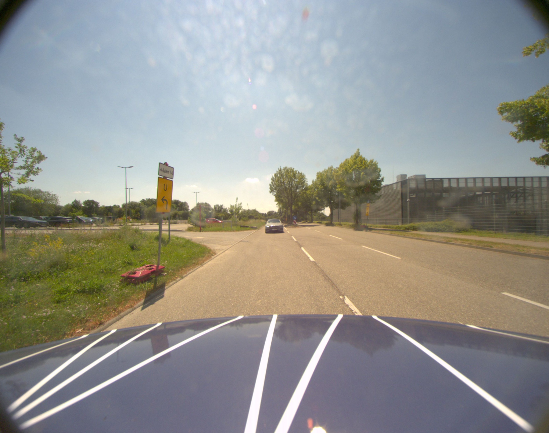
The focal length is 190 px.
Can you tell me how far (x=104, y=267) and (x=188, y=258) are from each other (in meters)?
2.70

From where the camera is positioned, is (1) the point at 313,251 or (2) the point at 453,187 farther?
(2) the point at 453,187

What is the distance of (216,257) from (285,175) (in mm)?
28801

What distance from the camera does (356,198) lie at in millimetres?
20395

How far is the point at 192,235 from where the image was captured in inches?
649

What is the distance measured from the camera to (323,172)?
31848 millimetres

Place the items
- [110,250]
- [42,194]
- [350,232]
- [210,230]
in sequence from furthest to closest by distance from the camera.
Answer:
1. [42,194]
2. [210,230]
3. [350,232]
4. [110,250]

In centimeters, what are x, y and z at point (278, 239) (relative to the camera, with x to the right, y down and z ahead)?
(23, 157, 1434)

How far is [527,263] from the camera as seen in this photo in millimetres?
5923

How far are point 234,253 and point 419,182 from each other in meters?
32.4

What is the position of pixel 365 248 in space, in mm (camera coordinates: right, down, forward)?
(4397, 1484, 9417)

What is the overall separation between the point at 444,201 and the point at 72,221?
51.7m

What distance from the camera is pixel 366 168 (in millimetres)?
19285

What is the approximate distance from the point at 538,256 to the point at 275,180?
31.5 m

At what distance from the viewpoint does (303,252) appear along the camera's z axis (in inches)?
357

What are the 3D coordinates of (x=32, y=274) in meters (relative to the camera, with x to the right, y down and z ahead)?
(-5.67, 1.31, 4.49)

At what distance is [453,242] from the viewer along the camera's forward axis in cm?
922

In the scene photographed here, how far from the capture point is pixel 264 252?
9.32 m

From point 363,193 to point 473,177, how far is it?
78.4 feet

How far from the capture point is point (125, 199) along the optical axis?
33.0 metres

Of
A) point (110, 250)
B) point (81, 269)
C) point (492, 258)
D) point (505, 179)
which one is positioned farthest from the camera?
point (505, 179)

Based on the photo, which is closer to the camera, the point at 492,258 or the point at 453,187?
the point at 492,258

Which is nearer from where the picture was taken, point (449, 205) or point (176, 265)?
point (176, 265)
